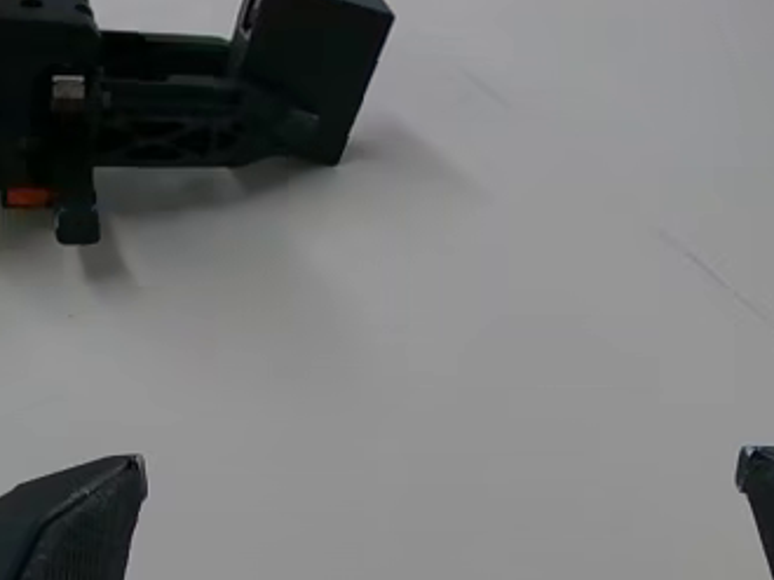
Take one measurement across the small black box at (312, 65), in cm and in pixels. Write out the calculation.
True size ≈ 4.5 cm
Endpoints: (235, 40), (366, 84)
Apparent size = √((366 − 235)² + (84 − 40)²) = 138 px
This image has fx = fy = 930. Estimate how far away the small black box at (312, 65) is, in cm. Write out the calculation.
Distance from the camera = focal length × true size ÷ apparent size = 930 × 4.5 ÷ 138 = 30.3 cm
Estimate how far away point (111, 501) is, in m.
0.092
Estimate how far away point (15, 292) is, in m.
0.270
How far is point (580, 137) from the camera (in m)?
0.357
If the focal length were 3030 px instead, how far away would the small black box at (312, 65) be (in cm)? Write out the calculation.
Distance from the camera = focal length × true size ÷ apparent size = 3030 × 4.5 ÷ 138 = 98.8 cm
